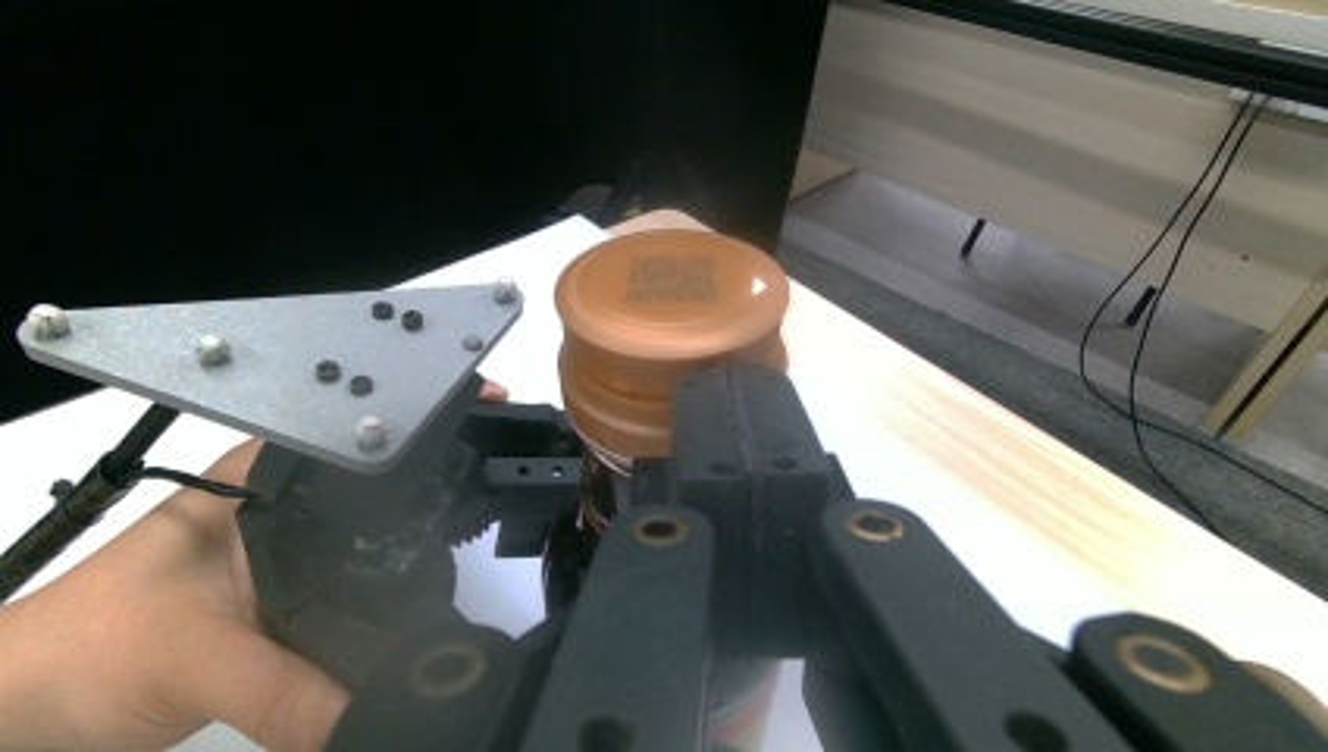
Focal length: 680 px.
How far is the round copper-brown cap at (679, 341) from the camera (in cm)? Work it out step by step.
Real size ≈ 4.1 cm
Opposite edges: (562, 350), (778, 334)
Size in pixels = sqrt((778 - 562)^2 + (350 - 334)^2) = 217 px
Distance = focal length * real size / size in pixels = 680 * 4.1 / 217 = 12.8 cm
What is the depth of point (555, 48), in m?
1.03
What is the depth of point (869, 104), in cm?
153.1
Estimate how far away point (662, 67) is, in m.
1.10
